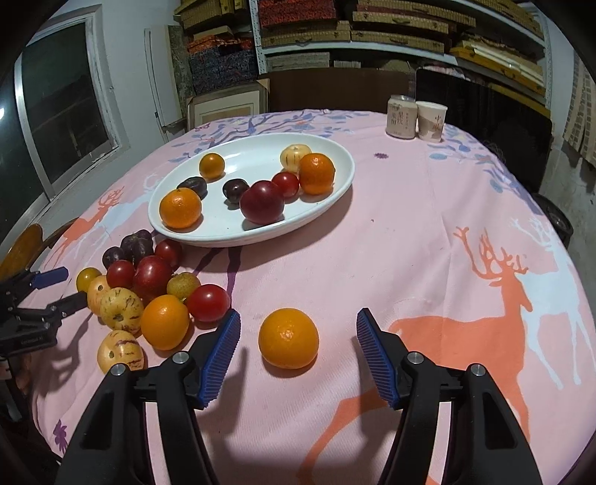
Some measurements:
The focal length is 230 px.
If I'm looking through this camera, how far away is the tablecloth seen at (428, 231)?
approximately 19.8 centimetres
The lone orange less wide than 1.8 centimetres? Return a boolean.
false
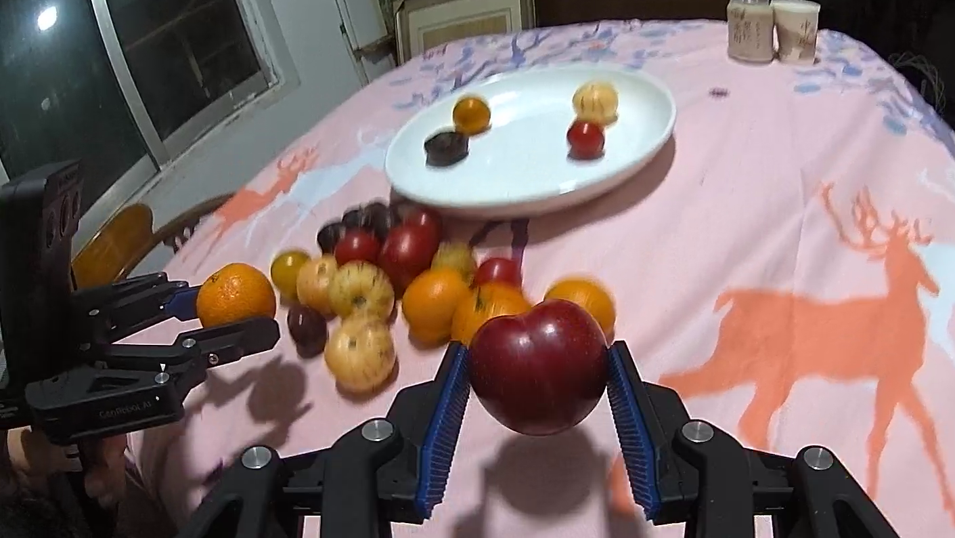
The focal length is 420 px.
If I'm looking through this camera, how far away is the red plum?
approximately 10.4 centimetres
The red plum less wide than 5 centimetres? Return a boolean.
true
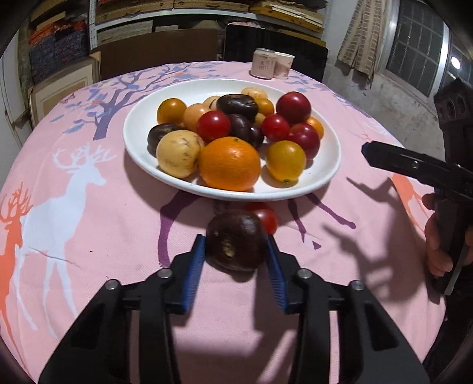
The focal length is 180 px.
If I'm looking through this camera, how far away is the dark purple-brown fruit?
approximately 10.5 centimetres
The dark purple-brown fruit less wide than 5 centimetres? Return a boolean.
true
